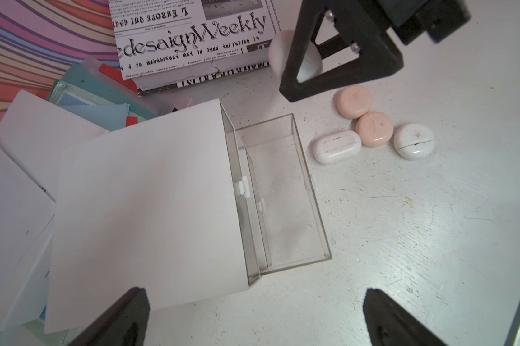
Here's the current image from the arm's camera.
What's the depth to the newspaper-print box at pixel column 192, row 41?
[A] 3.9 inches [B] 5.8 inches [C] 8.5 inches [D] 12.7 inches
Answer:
[D]
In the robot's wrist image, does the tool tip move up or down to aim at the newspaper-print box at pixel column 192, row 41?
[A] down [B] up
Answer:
[B]
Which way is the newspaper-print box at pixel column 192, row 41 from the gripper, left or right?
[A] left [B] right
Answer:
[A]
